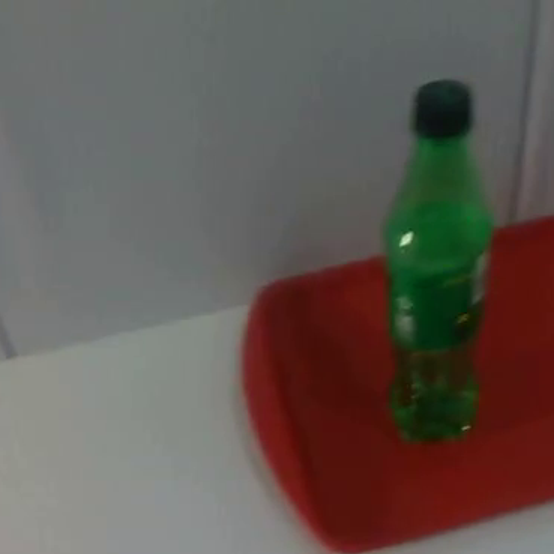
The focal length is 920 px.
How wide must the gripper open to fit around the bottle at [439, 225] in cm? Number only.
5.5
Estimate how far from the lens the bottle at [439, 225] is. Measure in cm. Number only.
48.9
